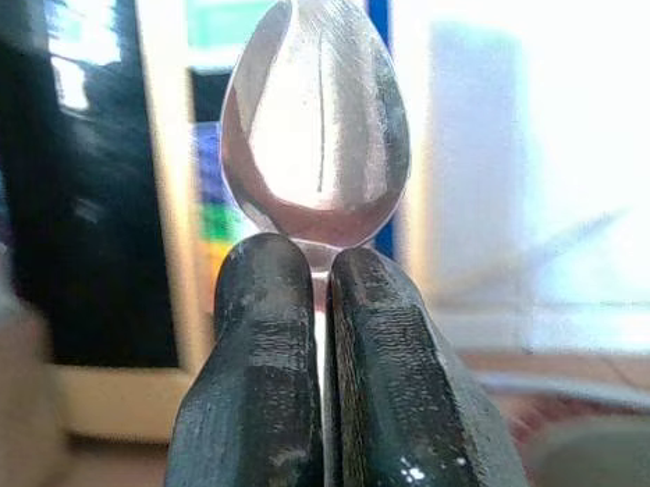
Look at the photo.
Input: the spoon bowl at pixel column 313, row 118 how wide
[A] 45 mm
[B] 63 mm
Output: A
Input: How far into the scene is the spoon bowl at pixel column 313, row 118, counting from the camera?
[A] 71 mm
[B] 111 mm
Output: B
